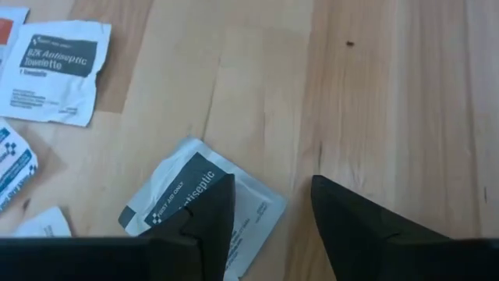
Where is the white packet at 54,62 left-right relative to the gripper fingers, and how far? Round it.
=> Left 0.11 meters
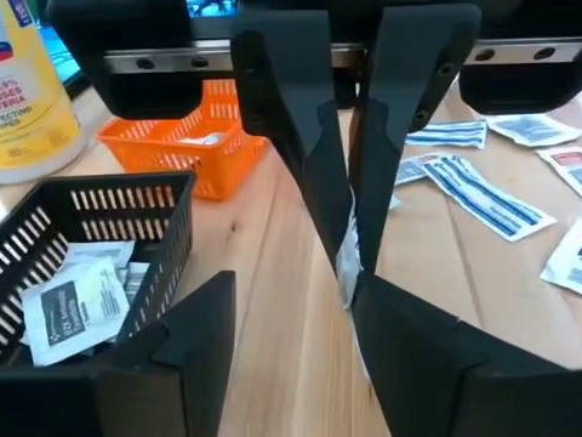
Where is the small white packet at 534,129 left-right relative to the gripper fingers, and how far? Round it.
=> Right 0.22 meters
